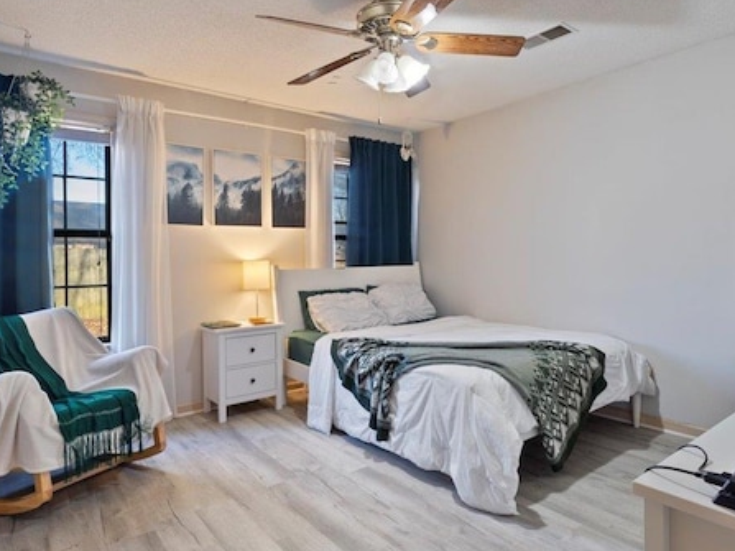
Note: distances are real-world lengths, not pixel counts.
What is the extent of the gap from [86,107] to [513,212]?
10.8 ft

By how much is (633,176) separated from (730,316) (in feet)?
3.58

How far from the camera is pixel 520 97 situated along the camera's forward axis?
3990 mm

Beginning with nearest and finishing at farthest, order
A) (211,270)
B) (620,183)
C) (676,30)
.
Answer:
(676,30) → (620,183) → (211,270)

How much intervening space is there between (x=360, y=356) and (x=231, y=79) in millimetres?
2186

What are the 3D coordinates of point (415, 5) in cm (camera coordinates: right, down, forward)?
(20, -111, 201)

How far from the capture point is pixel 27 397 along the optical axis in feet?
7.87

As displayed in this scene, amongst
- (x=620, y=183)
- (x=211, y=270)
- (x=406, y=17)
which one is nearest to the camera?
(x=406, y=17)

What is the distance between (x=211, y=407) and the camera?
13.3 feet

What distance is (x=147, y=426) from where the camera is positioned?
113 inches

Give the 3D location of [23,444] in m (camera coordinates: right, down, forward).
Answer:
(-1.55, 0.76, 2.40)

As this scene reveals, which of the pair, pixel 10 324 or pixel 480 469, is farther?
pixel 10 324

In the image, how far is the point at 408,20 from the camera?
7.09ft

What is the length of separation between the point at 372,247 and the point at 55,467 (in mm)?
3032

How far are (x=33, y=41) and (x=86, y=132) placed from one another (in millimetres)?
677

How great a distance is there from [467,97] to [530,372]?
2382 mm

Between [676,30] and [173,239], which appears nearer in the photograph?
[676,30]

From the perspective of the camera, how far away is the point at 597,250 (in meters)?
3.58

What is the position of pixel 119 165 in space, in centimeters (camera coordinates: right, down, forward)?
(-173, -78, 361)

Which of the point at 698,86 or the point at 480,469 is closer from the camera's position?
the point at 480,469

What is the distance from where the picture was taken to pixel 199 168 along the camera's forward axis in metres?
4.01

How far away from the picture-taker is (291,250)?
14.8 ft

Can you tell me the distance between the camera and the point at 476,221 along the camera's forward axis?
4.51m
